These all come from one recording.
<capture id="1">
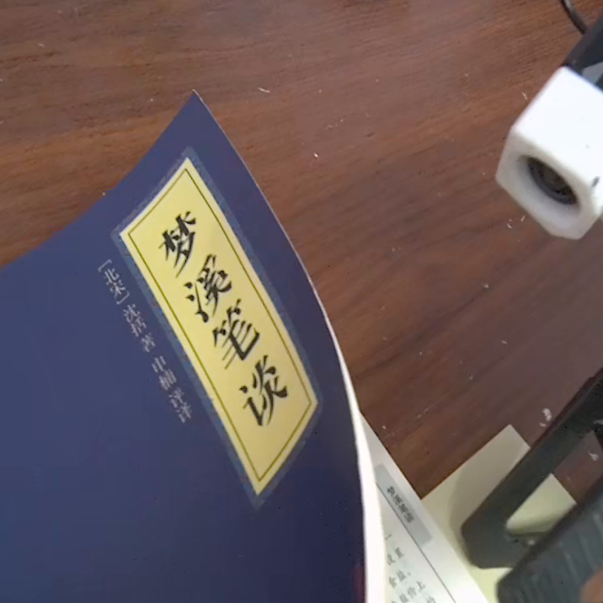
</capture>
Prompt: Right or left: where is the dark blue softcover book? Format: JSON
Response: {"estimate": "left"}

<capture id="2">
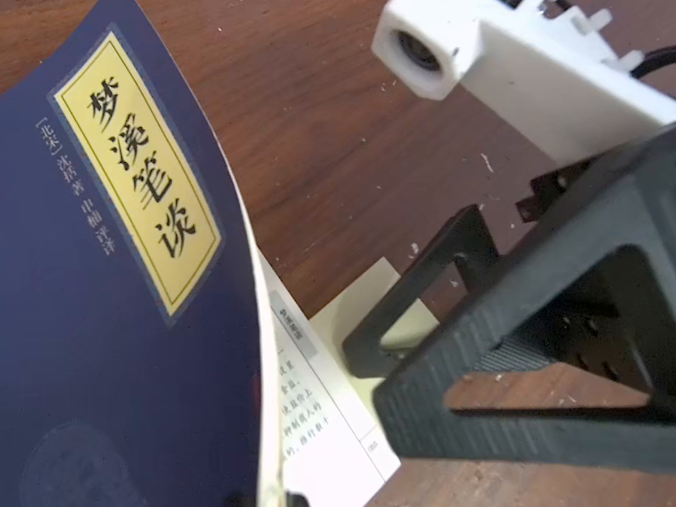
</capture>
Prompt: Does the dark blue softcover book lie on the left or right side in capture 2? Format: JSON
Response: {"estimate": "left"}

